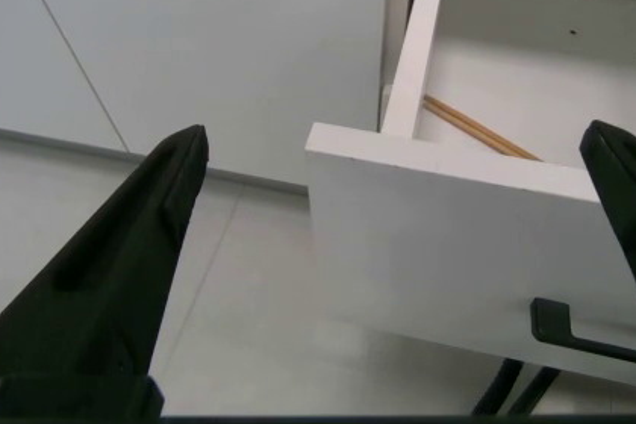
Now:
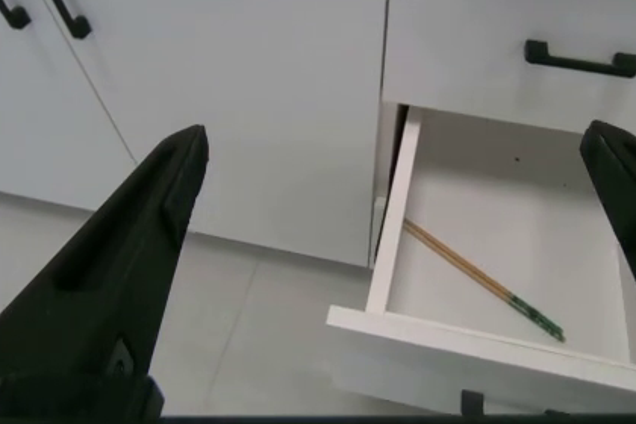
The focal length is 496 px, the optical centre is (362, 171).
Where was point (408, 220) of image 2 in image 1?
[428, 96]
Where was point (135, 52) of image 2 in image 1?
out of view
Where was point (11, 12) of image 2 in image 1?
out of view
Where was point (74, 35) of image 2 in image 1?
out of view
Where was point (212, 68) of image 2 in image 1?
out of view
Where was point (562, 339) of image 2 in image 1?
out of view
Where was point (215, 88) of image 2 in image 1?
out of view
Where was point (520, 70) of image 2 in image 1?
out of view
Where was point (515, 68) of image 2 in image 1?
out of view
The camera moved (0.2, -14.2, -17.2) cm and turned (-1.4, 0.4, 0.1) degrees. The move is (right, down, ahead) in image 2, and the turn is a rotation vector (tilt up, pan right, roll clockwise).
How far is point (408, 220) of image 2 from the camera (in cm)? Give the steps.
In image 1: (428, 96)
Lens distortion: small
Without the rotation = (428, 96) rotated by (1.4, -0.4, -0.1) degrees = (425, 84)
Parallax in y = 84 - 220 = -136 px
Pixels from centre = 84 - 171 = -87 px
Depth = (focal length * move down - pixels from centre * move ahead) / parallax = (496 * (-14.2) - (-87) * (-17.2)) / (-136) = (-7043.2 - 1496.4) / (-136) = -8539.6 / (-136) = 62.8 cm
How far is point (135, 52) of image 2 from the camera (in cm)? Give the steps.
In image 1: out of view, so can't triangulate
Estimated depth ~ 55.3 cm
